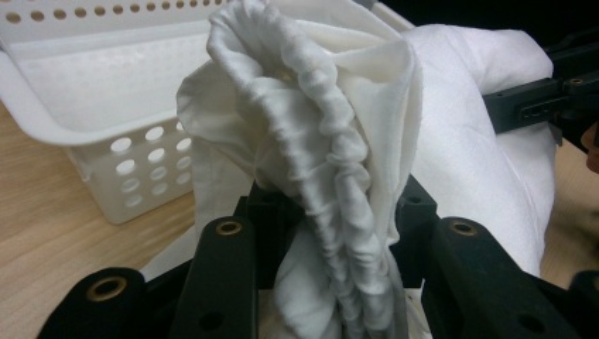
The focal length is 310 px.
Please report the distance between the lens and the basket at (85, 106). 223 mm
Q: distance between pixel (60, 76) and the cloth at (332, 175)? 261 mm
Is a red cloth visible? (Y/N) N
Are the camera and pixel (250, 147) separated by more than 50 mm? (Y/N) Y
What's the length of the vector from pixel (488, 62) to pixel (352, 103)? 133 mm
